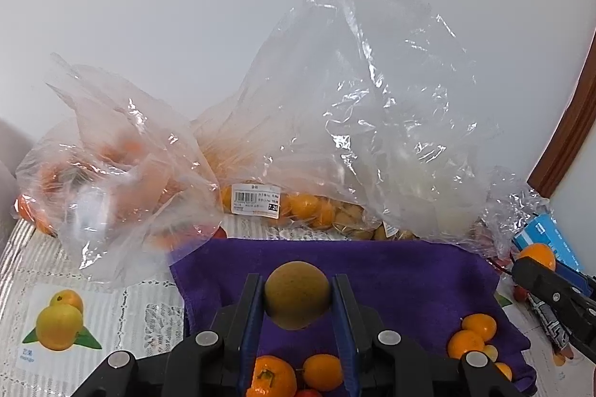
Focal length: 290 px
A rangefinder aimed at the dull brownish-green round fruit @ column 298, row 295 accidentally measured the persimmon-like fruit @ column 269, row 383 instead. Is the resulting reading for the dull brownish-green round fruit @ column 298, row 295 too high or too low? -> too high
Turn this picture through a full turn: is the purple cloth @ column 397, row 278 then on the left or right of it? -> right
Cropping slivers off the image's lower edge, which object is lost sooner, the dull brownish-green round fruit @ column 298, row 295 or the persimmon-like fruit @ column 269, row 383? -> the persimmon-like fruit
